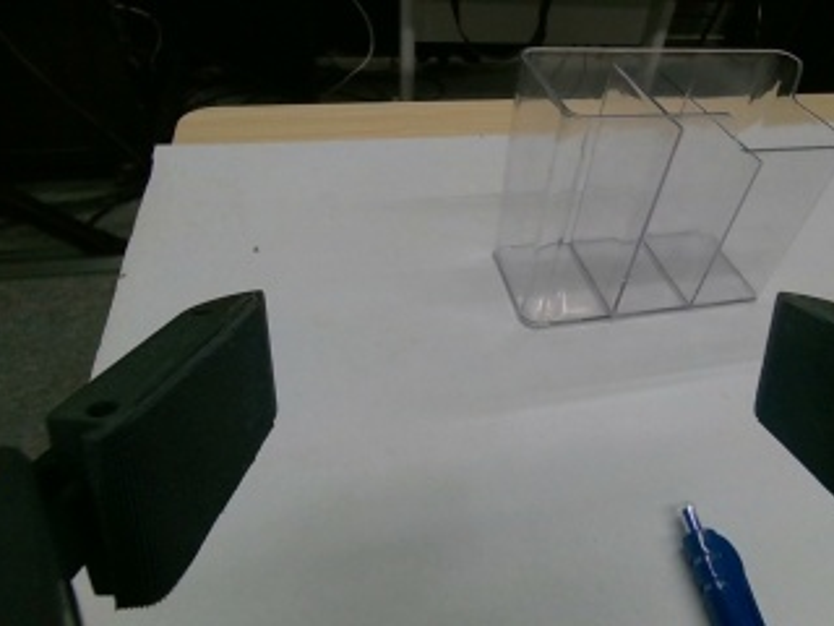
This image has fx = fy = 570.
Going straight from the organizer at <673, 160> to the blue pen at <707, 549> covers fourteen centimetres.
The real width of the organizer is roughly thirteen centimetres.
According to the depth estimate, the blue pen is eighteen centimetres from the camera.
